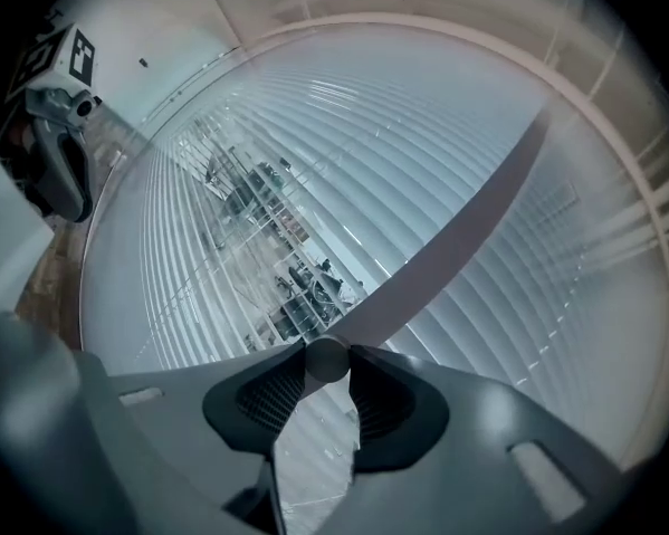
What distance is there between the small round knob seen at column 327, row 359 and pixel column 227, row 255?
My estimate is 0.186 m.
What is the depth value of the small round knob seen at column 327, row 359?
0.103 m.
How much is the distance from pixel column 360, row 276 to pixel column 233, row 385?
The distance is about 0.133 m.
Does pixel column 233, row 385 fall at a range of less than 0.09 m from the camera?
yes
